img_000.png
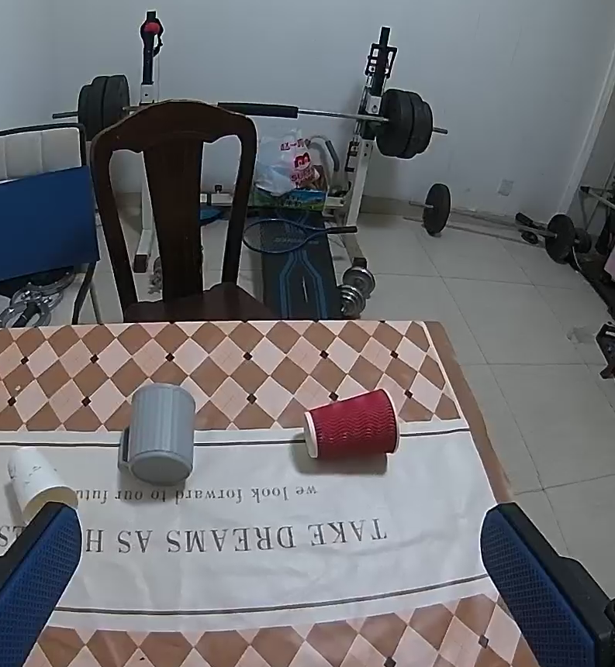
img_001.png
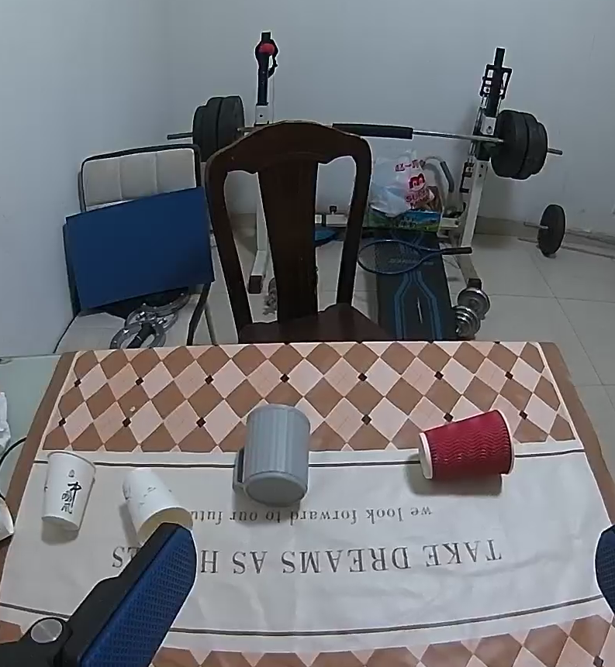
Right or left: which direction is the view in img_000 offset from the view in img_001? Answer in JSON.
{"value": "right"}
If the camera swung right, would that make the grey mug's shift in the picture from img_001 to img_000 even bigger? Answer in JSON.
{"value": "yes"}
